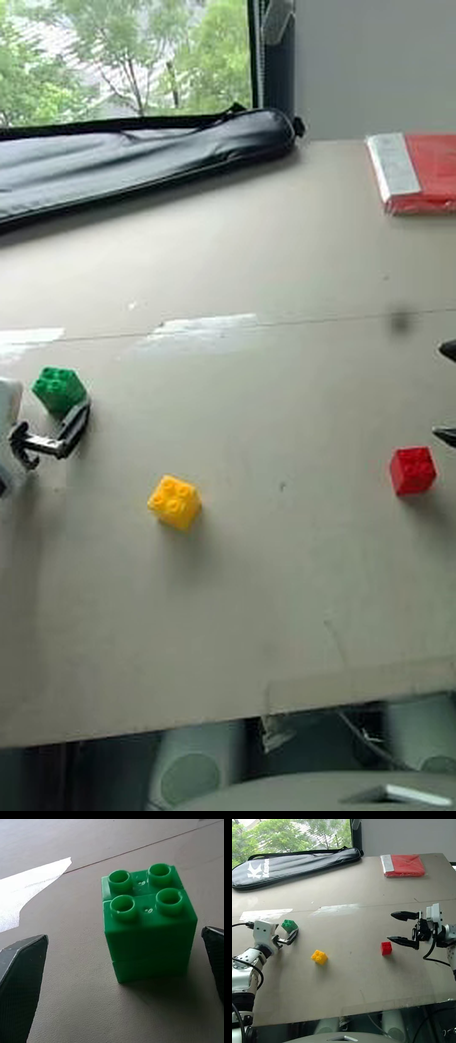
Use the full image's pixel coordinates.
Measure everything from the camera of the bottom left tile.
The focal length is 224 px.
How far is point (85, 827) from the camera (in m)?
0.21
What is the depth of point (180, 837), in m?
0.17
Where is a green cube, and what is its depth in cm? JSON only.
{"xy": [148, 922], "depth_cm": 7.9}
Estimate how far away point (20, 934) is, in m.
0.14
